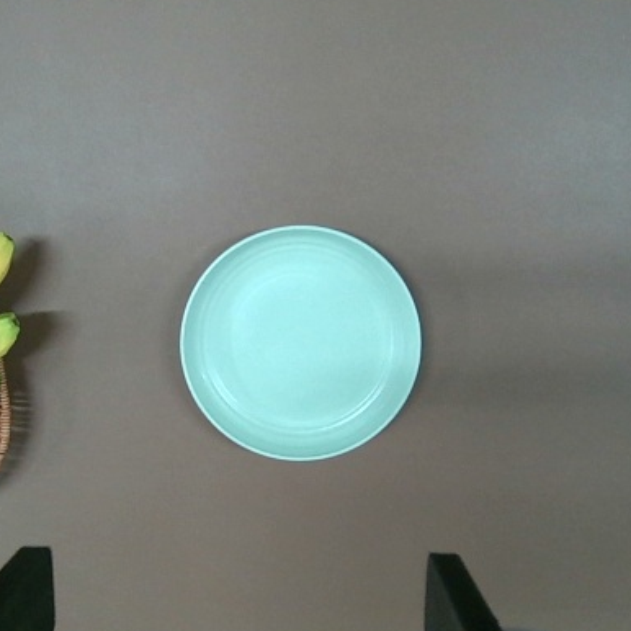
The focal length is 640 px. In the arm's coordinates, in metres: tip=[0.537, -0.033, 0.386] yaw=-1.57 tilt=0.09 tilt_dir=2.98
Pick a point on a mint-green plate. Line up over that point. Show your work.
Mint-green plate: at (299, 324)
Where the gripper would land: (275, 341)
Offset right in the image ≈ 0.021 m
Offset up in the image ≈ 0.015 m
Image right, in the arm's axes = (cos(yaw), sin(yaw)) = (cos(-1.57), sin(-1.57)) = (0.001, -1.000)
Image up, in the arm's axes = (-sin(yaw), cos(yaw)) = (1.000, 0.001)
Move = offset right × image right + offset up × image up = 0.021 × (0.001, -1.000) + 0.015 × (1.000, 0.001) = (0.015, -0.021) m
New position = tip + move = (0.537, -0.033) + (0.015, -0.021) = (0.552, -0.054) m
Distance to move = √(0.015² + (-0.021)²) = 0.026 m
Already lined up (within 0.02 m)? 0.026 ≥ 0.02, so no
